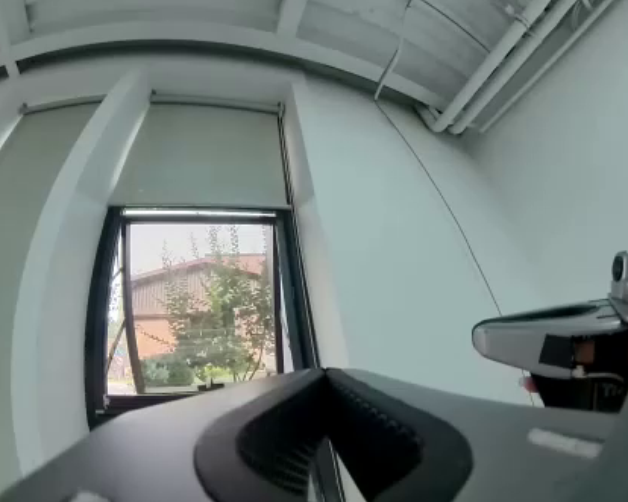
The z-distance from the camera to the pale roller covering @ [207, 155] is 96 cm.
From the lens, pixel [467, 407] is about 6 cm away.
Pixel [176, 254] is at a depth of 91 cm.
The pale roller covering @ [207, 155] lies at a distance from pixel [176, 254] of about 46 cm.
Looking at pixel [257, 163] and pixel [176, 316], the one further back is pixel [257, 163].
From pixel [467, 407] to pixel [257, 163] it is 113 cm.
